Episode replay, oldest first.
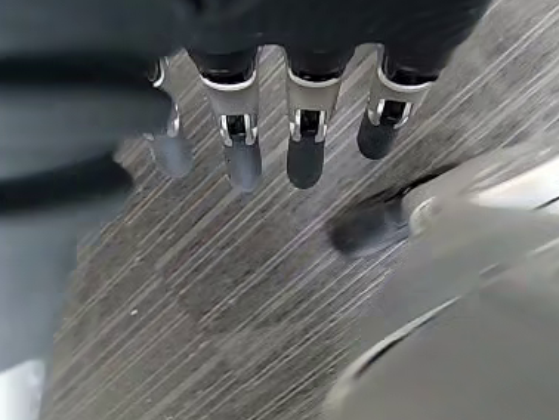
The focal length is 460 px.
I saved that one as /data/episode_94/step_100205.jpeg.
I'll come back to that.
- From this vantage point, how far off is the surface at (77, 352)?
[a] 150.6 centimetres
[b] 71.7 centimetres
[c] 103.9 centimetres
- [b] 71.7 centimetres
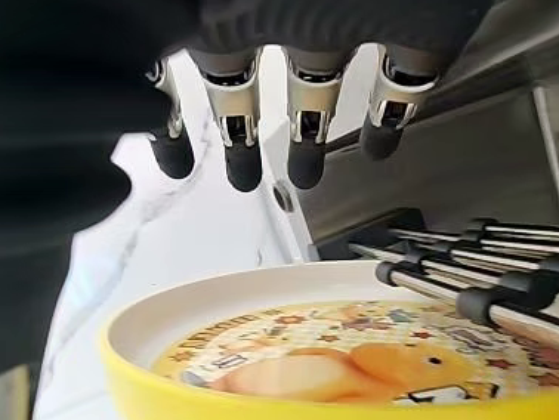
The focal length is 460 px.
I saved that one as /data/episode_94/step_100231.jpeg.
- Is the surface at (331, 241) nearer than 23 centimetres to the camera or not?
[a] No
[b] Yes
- [a] No
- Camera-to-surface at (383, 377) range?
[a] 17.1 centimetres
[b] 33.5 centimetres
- [a] 17.1 centimetres
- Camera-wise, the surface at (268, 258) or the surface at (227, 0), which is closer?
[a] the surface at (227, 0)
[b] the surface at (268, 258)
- [a] the surface at (227, 0)
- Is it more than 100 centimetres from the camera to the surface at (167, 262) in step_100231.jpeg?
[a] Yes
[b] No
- [b] No
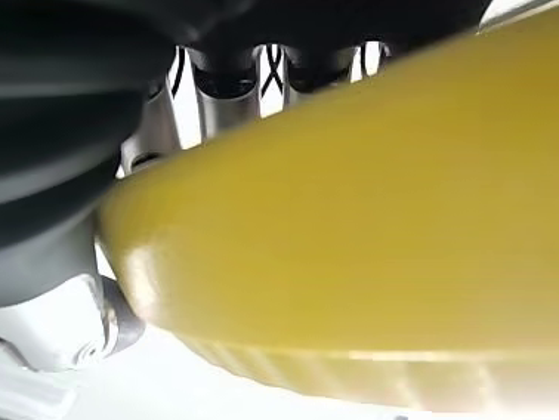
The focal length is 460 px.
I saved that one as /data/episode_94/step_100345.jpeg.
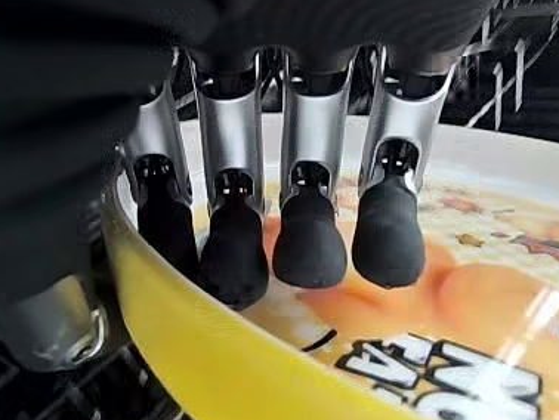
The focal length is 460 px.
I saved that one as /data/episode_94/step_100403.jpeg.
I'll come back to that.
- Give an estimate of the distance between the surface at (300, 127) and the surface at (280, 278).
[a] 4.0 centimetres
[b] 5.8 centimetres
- [a] 4.0 centimetres
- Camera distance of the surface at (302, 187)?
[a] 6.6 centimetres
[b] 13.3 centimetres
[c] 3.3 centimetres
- [b] 13.3 centimetres
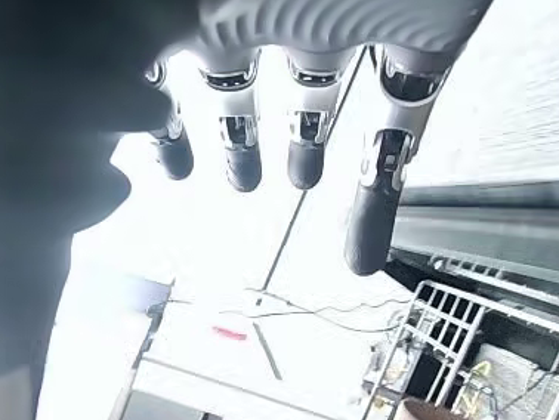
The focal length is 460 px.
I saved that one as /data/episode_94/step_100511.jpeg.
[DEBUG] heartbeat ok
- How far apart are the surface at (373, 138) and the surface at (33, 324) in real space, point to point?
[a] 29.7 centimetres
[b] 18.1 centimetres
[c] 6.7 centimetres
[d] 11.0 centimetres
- [d] 11.0 centimetres
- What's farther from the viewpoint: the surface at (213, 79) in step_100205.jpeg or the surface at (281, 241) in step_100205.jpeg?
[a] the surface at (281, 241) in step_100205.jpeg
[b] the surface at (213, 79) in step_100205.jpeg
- [a] the surface at (281, 241) in step_100205.jpeg
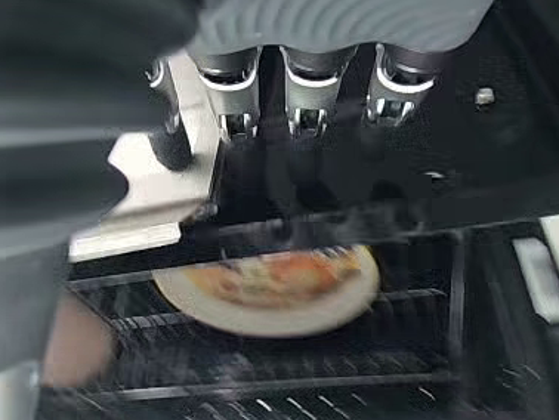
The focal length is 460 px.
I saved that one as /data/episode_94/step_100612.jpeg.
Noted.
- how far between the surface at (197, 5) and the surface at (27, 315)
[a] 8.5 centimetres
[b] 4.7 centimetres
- [b] 4.7 centimetres
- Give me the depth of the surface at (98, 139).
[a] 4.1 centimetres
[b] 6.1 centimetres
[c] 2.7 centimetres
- [b] 6.1 centimetres
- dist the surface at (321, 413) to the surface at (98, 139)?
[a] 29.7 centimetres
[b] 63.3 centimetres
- [a] 29.7 centimetres
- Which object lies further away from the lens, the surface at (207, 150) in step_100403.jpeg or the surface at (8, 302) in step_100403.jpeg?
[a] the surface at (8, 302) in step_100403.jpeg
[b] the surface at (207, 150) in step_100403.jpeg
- [b] the surface at (207, 150) in step_100403.jpeg
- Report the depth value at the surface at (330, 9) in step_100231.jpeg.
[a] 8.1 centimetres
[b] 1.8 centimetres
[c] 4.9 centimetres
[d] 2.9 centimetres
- [a] 8.1 centimetres
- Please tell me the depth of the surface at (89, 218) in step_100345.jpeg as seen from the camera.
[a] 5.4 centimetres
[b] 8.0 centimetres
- [b] 8.0 centimetres
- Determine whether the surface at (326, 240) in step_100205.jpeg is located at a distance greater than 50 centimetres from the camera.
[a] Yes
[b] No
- [a] Yes
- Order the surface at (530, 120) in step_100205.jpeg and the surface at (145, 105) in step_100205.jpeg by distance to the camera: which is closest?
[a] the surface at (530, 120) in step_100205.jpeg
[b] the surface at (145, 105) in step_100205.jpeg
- [b] the surface at (145, 105) in step_100205.jpeg
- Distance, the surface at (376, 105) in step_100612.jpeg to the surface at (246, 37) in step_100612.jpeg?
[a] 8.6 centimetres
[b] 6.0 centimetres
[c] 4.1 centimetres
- [a] 8.6 centimetres
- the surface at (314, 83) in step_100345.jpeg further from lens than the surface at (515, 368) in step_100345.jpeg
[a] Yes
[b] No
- [a] Yes
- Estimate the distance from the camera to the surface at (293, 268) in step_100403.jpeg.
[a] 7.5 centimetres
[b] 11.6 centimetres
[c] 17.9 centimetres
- [b] 11.6 centimetres
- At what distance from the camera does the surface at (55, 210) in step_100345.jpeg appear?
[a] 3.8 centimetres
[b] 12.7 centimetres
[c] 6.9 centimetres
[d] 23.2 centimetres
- [c] 6.9 centimetres
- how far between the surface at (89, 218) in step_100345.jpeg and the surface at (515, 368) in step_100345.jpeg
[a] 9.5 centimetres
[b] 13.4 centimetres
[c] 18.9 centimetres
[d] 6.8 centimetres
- [d] 6.8 centimetres
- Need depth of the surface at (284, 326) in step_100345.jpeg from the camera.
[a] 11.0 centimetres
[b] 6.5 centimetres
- [b] 6.5 centimetres
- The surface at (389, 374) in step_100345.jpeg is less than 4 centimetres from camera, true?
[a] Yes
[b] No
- [b] No
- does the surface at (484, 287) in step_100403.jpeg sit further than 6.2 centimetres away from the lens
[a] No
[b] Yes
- [b] Yes
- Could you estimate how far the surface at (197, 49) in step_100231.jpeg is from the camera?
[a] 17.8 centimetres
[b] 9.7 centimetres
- [b] 9.7 centimetres
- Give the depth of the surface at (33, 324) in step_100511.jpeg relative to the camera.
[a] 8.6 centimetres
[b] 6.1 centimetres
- [b] 6.1 centimetres
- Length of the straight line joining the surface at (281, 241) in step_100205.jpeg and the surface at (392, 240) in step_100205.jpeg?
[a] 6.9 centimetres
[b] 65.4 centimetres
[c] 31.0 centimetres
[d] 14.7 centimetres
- [d] 14.7 centimetres
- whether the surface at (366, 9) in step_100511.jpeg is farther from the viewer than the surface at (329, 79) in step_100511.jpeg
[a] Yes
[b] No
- [b] No
